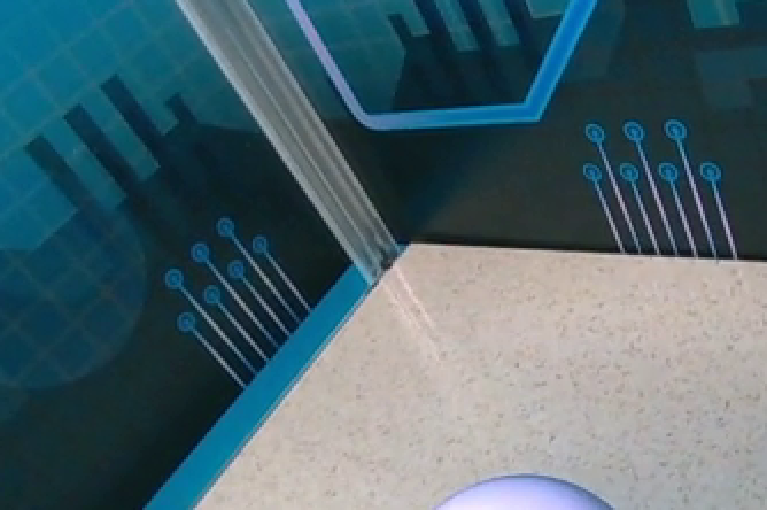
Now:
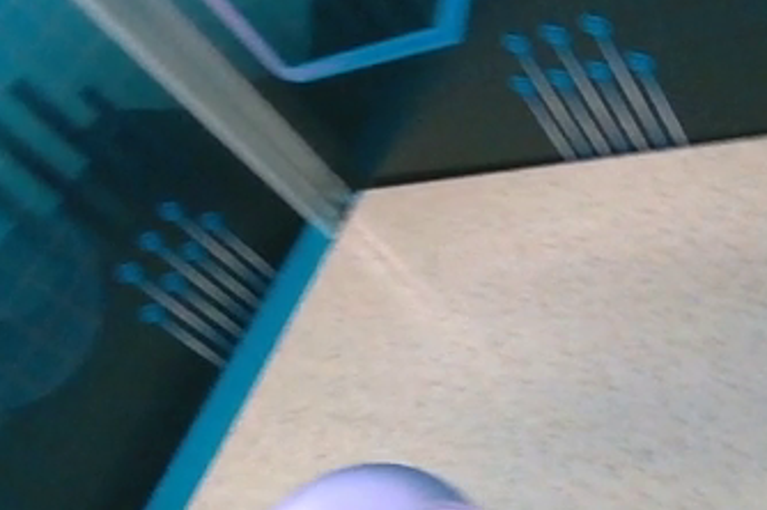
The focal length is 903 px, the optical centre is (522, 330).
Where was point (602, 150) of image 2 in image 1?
[655, 248]
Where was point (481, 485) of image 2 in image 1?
out of view
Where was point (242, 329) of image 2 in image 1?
[268, 354]
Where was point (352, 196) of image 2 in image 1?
[398, 247]
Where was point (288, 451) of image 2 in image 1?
[296, 481]
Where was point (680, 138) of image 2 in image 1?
[731, 251]
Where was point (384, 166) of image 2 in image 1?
[436, 225]
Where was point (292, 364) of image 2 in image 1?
[314, 397]
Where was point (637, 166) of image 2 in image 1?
[687, 269]
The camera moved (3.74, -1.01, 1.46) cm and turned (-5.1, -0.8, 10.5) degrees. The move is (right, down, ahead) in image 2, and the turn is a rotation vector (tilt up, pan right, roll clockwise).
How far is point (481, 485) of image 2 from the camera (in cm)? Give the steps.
Same point in image 1: out of view, so can't triangulate
Depth by eye ≈ 62.5 cm
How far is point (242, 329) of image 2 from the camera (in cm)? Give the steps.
Same point in image 1: (268, 354)
Lens distortion: small
Corrected for the turn = (268, 354) rotated by (5.1, 0.8, -10.5) degrees = (283, 319)
Shift in x = 283 − 242 = 41 px
Pixels from centre = 283 − 522 = -239 px
Depth = (focal length × move right − pixels from centre × move ahead) ÷ shift = (903 × 3.74 − (-239) × 1.46) ÷ 41 = (3377.22 − (-348.94)) ÷ 41 = 3726.16 ÷ 41 = 90.9 cm
